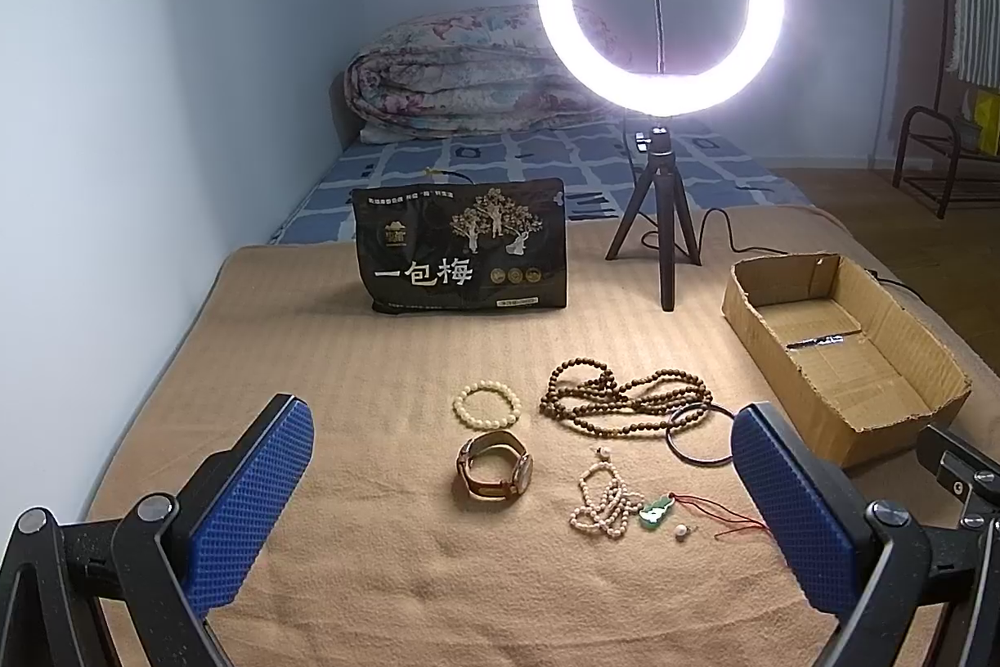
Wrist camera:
If the cardboard box at (854, 368) is the target, which direction of camera turn would correct the aim, right or left?
right
If the wrist camera rolled 180 degrees about its lens axis, on which side of the green pendant at (659, 508) would the watch at (504, 442) appear, left or right?
right
Should a gripper that must stay clear of the watch at (504, 442) avoid moving left from the green pendant at (659, 508), as seen by the camera?
yes
